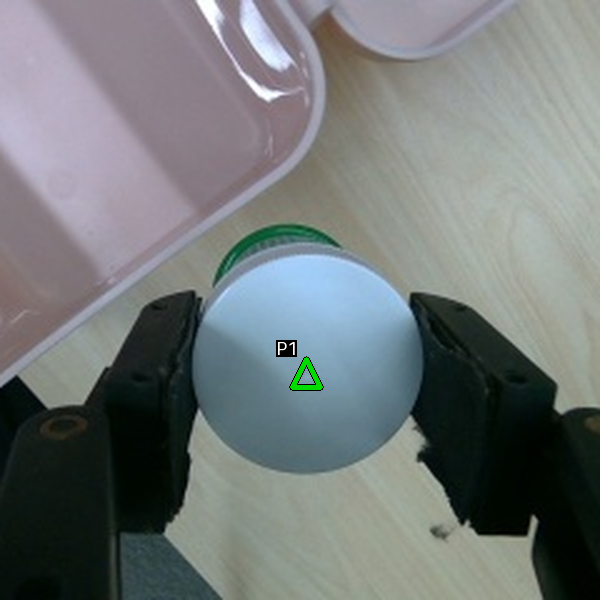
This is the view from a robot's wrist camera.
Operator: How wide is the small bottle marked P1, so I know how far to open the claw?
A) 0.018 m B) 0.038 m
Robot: B
